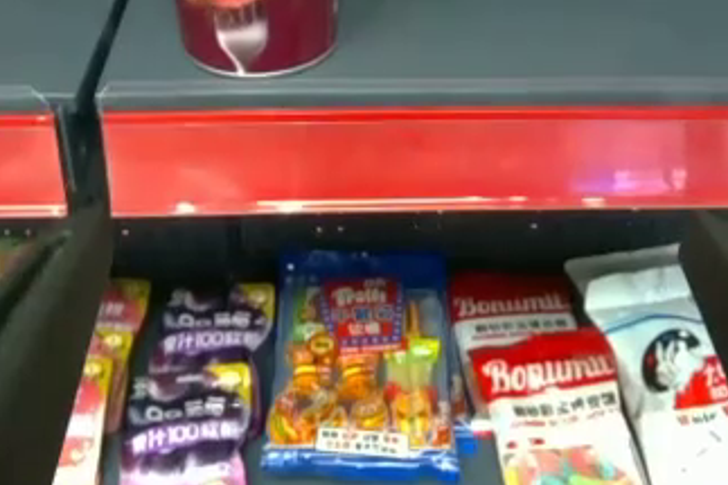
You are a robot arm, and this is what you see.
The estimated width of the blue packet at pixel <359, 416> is 0.149 meters.
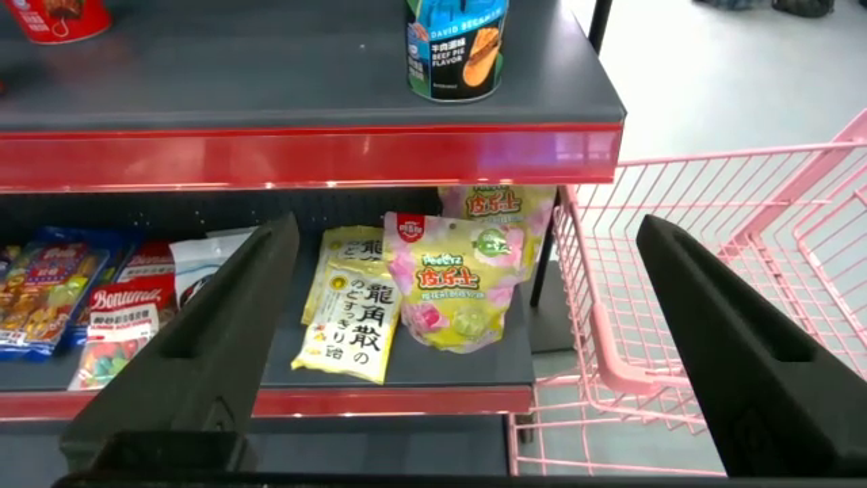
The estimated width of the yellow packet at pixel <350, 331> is 0.120 meters.
